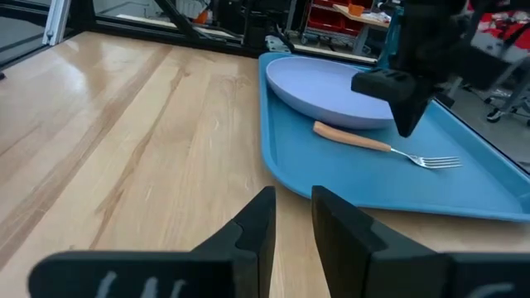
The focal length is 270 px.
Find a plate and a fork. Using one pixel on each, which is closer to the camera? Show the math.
Plate: at (310, 82), depth ≈ 49.6 cm
Fork: at (433, 162), depth ≈ 36.6 cm
Compare the depths: 36.6 < 49.6
Closer to the camera: fork
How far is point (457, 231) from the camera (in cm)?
27.0
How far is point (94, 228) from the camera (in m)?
0.201
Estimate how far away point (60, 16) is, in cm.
46.0
